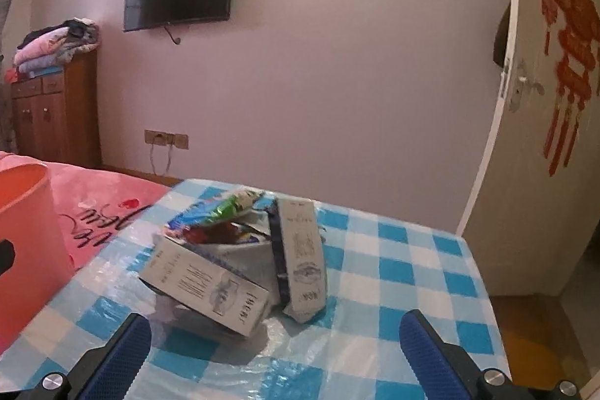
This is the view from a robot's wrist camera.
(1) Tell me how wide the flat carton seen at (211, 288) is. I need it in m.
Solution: Approximately 0.055 metres
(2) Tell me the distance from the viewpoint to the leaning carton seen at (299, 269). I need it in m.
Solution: Approximately 0.344 metres
